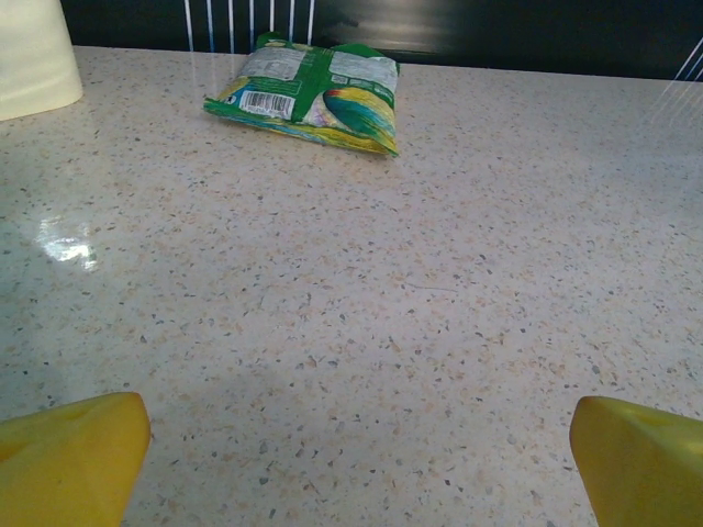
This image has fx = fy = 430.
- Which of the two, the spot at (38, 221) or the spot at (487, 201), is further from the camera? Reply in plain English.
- In terms of distance to the camera, between the spot at (38, 221) and the spot at (487, 201) the larger belongs to the spot at (487, 201).
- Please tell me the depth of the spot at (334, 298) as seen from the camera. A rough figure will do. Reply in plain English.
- The distance between the lens and the spot at (334, 298) is 0.22 meters.
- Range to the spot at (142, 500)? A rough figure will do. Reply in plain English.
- The image puts the spot at (142, 500) at a depth of 0.14 meters.
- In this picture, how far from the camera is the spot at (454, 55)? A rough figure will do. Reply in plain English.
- The camera depth at the spot at (454, 55) is 0.46 meters.
